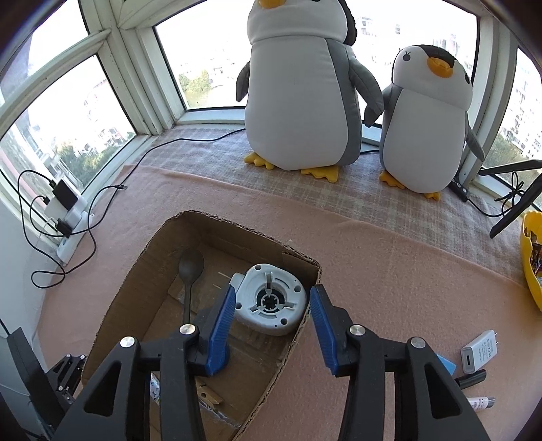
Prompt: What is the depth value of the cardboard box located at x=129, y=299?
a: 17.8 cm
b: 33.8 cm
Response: a: 17.8 cm

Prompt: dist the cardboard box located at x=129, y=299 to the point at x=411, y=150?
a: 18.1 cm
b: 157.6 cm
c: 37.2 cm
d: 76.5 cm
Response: c: 37.2 cm

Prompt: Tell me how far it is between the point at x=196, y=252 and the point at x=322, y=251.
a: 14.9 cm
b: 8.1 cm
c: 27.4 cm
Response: a: 14.9 cm

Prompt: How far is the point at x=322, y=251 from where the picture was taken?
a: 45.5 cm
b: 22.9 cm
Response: b: 22.9 cm

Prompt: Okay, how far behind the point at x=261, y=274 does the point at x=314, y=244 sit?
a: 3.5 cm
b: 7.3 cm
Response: b: 7.3 cm

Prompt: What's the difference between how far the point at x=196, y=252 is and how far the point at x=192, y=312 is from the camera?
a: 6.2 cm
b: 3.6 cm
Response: b: 3.6 cm

